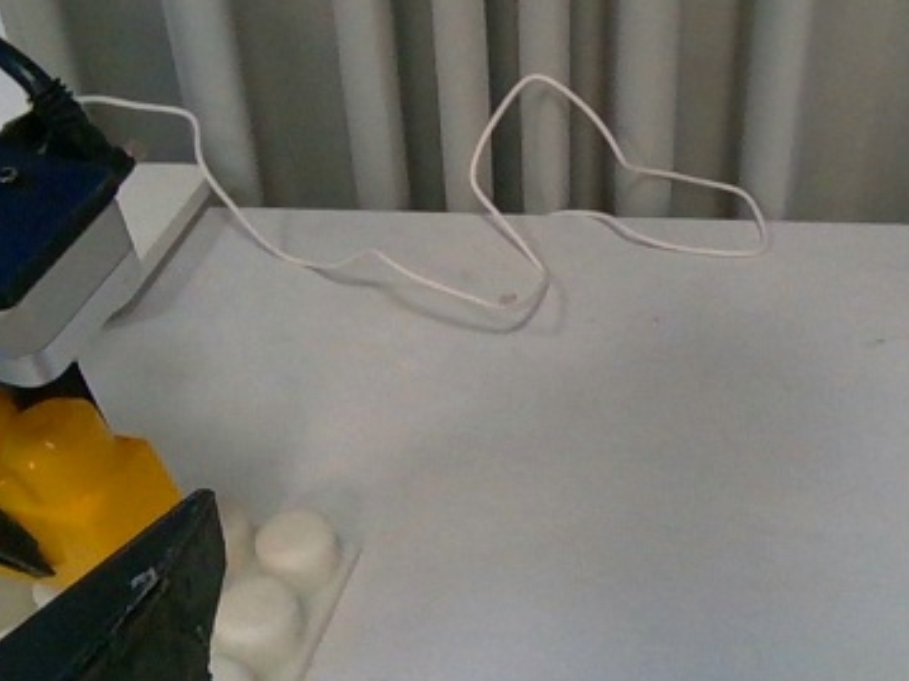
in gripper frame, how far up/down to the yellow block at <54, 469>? The gripper's vertical error to the yellow block at <54, 469>, expressed in its own frame, is 4.1 in down.
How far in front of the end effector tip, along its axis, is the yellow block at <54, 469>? The approach depth from the fingertips to the yellow block at <54, 469> is about 5.1 in.
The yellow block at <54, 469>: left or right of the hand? Horizontally, the yellow block at <54, 469> is offset from the gripper to the left.
